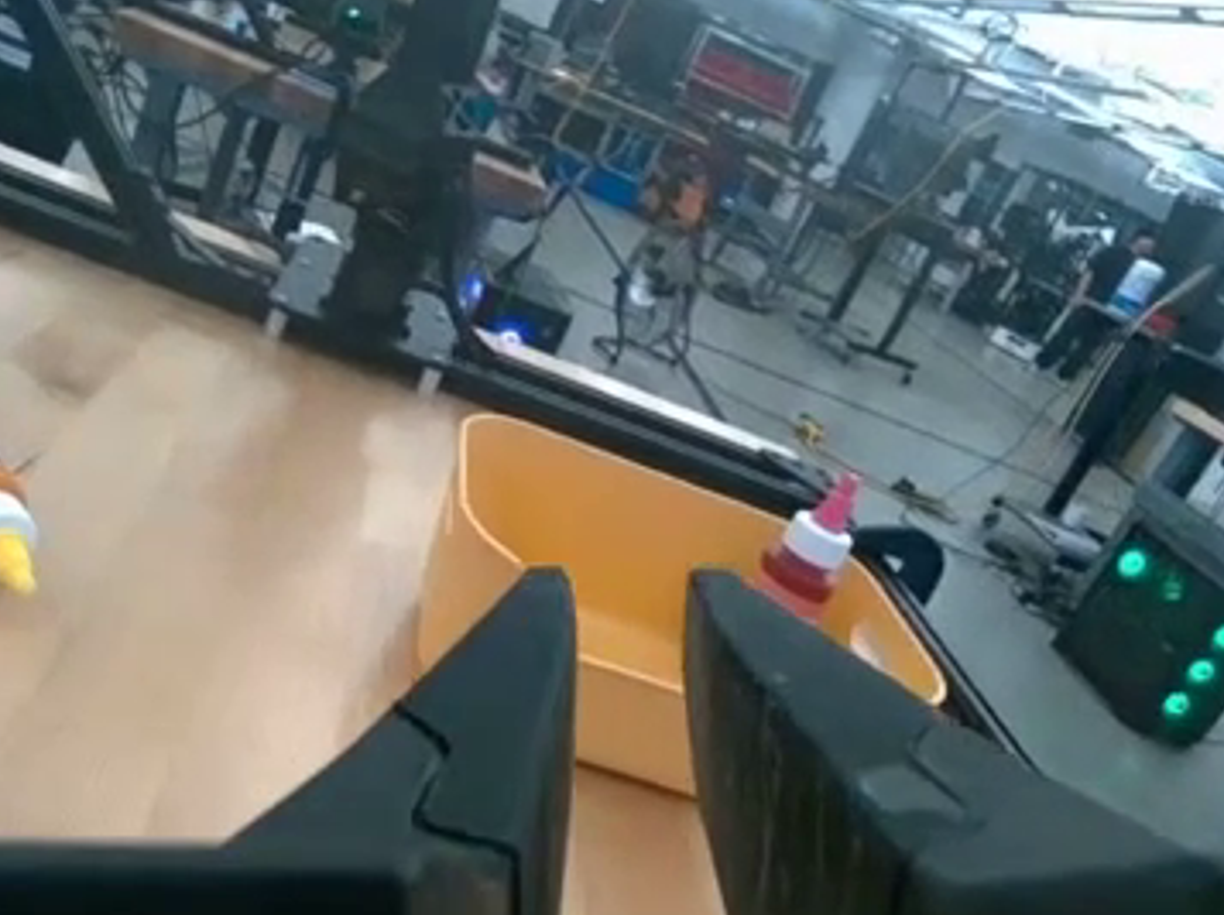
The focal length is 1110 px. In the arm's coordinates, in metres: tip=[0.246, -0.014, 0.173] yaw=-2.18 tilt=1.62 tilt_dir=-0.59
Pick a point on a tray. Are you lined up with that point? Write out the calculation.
Tray: at (605, 550)
Going straight down, the gripper lands: below the image
Offset right in the image ≈ 0.076 m
Offset up in the image ≈ 0.370 m
Image right, in the arm's axes = (cos(yaw), sin(yaw)) = (cos(-2.18), sin(-2.18)) = (-0.572, -0.820)
Image up, in the arm's axes = (-sin(yaw), cos(yaw)) = (0.820, -0.572)
Move = offset right × image right + offset up × image up = 0.076 × (-0.572, -0.820) + 0.370 × (0.820, -0.572) = (0.260, -0.274) m
Target = tip + move = (0.246, -0.014) + (0.260, -0.274) = (0.506, -0.288) m
Length of the move = √(0.260² + (-0.274)²) = 0.378 m
Lined up (within 0.02 m)? 0.378 ≥ 0.02, so no
